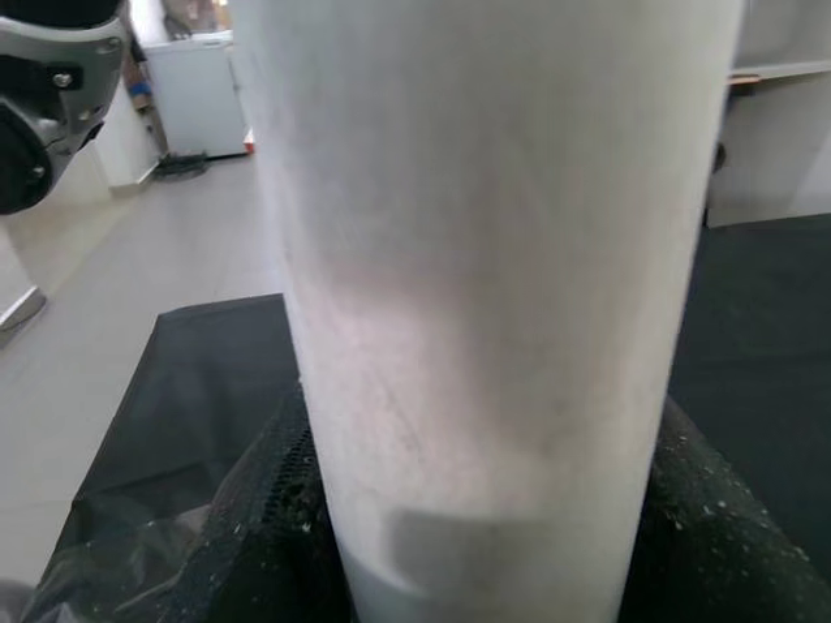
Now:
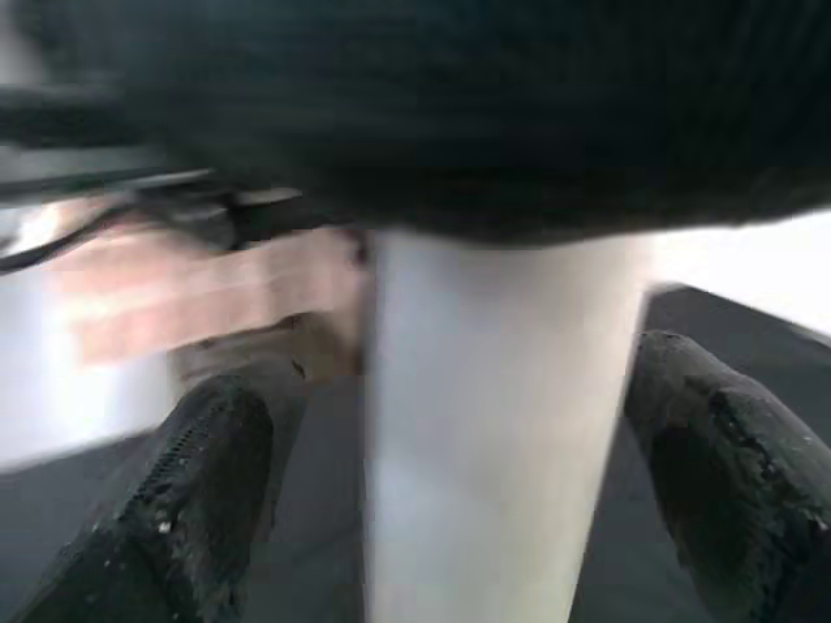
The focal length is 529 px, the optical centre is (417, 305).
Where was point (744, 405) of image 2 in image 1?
on the gripper
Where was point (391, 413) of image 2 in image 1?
moved
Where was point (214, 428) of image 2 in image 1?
on the gripper
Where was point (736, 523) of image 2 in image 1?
on the gripper
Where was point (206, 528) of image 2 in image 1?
on the gripper
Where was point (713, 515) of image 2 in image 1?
on the gripper
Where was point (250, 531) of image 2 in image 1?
on the gripper
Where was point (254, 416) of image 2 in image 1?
on the gripper
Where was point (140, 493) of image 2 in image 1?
on the gripper
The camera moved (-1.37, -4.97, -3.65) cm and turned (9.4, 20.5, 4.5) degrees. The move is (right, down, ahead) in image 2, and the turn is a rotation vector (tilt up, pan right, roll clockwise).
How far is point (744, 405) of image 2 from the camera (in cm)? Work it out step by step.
Match in image 1: it moves with the camera, so can't triangulate
Estimated depth: about 6.7 cm
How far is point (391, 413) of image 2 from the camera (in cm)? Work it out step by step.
Match in image 1: it moved, so can't triangulate
Estimated depth: about 7.6 cm
